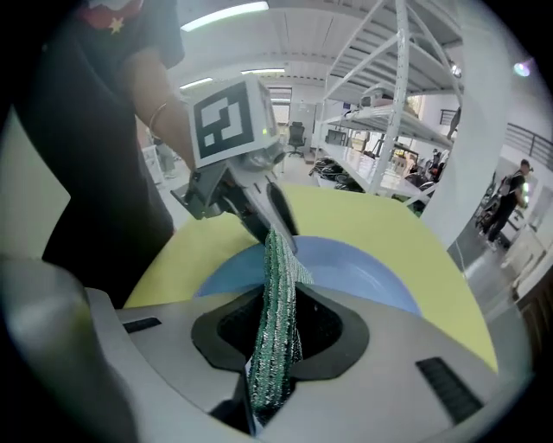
The surface at (318, 164) is at a depth of 214.0 cm.
From the lens, the plate at (363, 272) is about 16.0 cm away.
distance from the scrubber at (276, 304) to the surface at (344, 133) is roughly 575.1 cm
Relative to the camera, the surface at (391, 260) sits at a depth of 19.5 cm.
